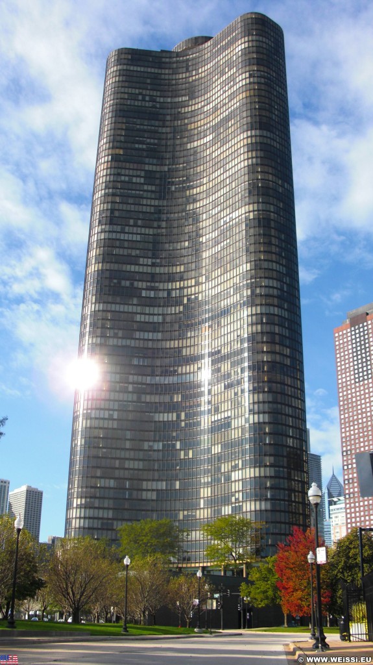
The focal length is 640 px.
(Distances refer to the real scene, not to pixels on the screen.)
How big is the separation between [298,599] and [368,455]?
225ft

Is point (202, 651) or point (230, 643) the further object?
point (230, 643)

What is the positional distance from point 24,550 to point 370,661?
52401 millimetres

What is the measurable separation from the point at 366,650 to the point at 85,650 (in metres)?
14.3

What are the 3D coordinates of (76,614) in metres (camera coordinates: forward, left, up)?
(64.25, 11.08, -28.25)

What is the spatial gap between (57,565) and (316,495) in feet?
144

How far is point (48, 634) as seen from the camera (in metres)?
40.3

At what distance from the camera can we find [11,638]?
35406 millimetres

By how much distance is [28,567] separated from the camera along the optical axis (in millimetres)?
68625

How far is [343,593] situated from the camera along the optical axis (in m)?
41.2

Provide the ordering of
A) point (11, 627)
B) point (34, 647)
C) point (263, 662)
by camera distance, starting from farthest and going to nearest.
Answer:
point (11, 627) → point (34, 647) → point (263, 662)

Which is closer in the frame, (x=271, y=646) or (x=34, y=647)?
(x=34, y=647)

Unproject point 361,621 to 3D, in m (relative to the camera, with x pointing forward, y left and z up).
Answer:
(32.97, -9.03, -14.90)

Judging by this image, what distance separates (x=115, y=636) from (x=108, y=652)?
19309 mm

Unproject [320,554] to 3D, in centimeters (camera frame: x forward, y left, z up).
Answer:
(2878, -604, -1000)

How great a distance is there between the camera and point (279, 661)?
85.6 feet

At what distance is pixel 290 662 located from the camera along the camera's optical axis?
2434cm

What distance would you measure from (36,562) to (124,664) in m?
56.6

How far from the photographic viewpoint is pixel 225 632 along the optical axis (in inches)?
3009

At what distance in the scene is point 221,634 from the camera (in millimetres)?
69375

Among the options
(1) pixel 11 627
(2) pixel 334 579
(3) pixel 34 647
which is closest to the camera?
(3) pixel 34 647

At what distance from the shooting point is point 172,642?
46125 millimetres

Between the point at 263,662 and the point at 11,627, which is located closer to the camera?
the point at 263,662
